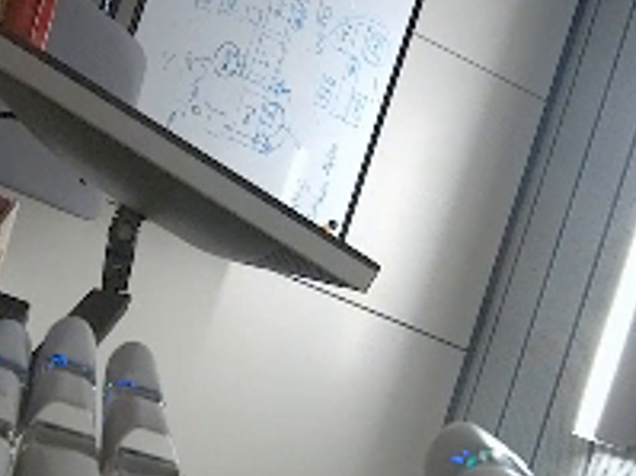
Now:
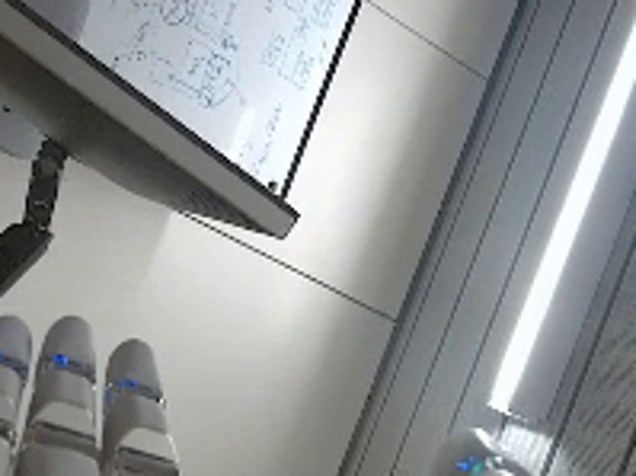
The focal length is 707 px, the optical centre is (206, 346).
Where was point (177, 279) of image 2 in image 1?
[240, 322]
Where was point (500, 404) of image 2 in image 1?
[585, 431]
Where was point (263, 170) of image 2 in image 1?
[321, 211]
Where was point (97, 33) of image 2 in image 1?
[153, 93]
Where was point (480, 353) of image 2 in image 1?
[560, 379]
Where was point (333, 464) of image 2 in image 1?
out of view
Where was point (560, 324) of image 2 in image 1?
out of view
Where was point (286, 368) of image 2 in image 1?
[355, 405]
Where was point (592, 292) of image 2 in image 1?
out of view
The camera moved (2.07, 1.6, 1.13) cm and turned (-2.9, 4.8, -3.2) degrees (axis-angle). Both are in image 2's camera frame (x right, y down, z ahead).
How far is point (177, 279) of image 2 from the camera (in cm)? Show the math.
In image 1: (240, 322)
Lens distortion: small
Corrected for the turn = (240, 322) rotated by (2.9, -4.8, 3.2) degrees = (183, 286)
Shift in y = 286 − 279 = 7 px, too small to triangulate
Depth by eye ≈ 229.9 cm
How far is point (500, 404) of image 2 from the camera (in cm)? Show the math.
In image 1: (585, 431)
Lens distortion: small
Corrected for the turn = (585, 431) rotated by (2.9, -4.8, 3.2) degrees = (506, 411)
Shift in y = 411 − 404 = 7 px, too small to triangulate
Depth by eye ≈ 178.4 cm
